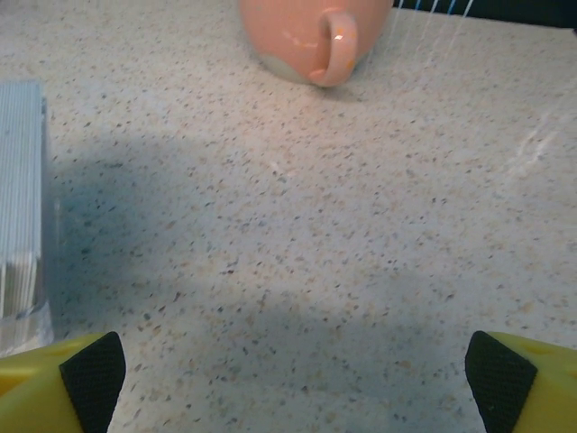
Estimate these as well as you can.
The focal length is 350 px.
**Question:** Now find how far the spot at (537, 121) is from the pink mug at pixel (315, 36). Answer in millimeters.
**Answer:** 192 mm

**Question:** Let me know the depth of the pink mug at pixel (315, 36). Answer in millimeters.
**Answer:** 225 mm

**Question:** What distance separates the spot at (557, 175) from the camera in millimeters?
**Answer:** 241 mm

